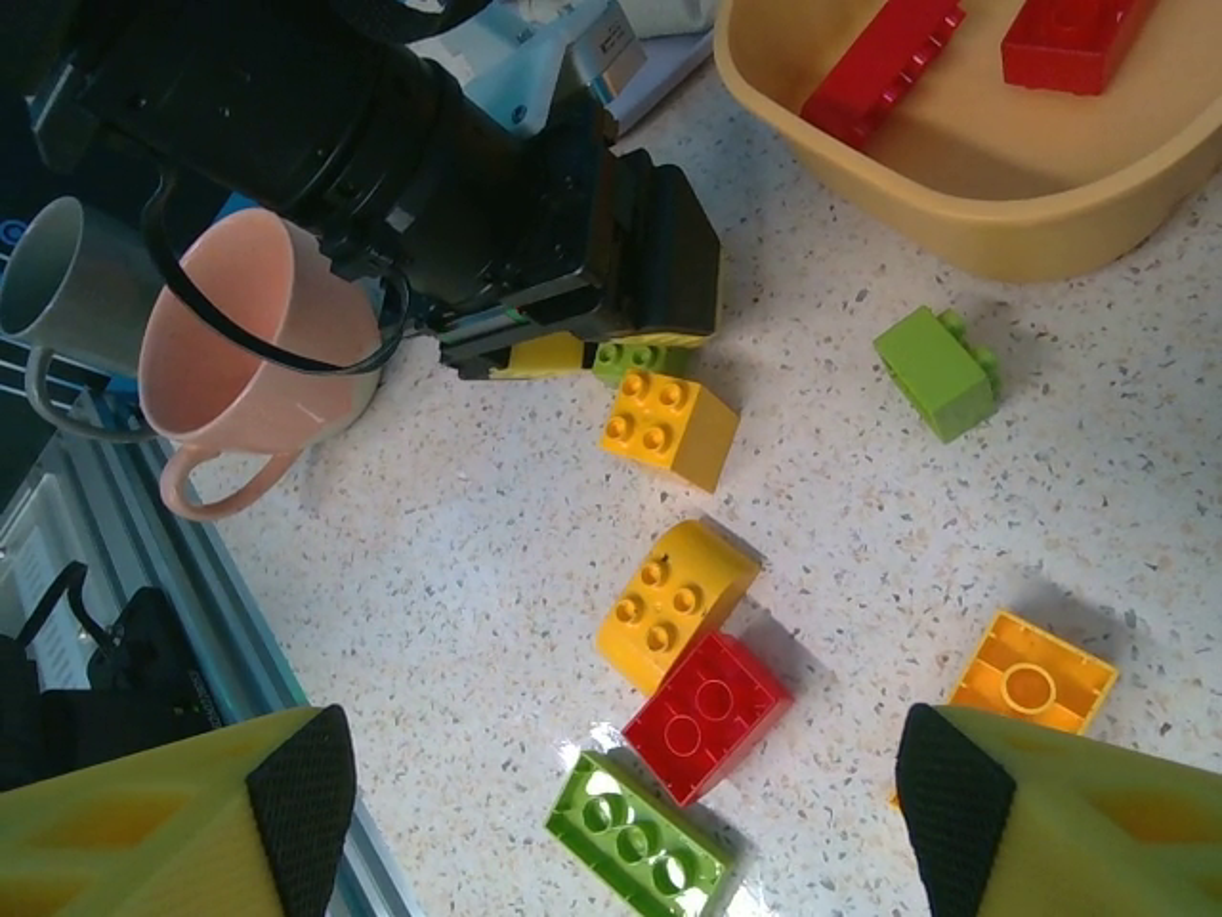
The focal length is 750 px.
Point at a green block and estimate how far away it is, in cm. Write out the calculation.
Position in the image: (936, 369)
Endpoints: (905, 318), (982, 420)
Size in the image = √((982 − 905)² + (420 − 318)²) = 128 px
Real size ≈ 4.1 cm
Depth = focal length × real size ÷ size in the image = 750 × 4.1 ÷ 128 = 24.0 cm
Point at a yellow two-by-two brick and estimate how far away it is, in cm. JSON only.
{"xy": [669, 426], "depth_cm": 25.6}
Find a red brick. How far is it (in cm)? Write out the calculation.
Position in the image: (707, 713)
Endpoints: (649, 771), (760, 660)
Size in the image = √((760 − 649)² + (771 − 660)²) = 157 px
Real size ≈ 5.2 cm
Depth = focal length × real size ÷ size in the image = 750 × 5.2 ÷ 157 = 24.8 cm
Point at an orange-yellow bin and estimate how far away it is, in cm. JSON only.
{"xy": [917, 191], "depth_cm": 20.3}
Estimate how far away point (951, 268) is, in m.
0.26
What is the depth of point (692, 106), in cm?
33.9
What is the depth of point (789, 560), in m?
0.26
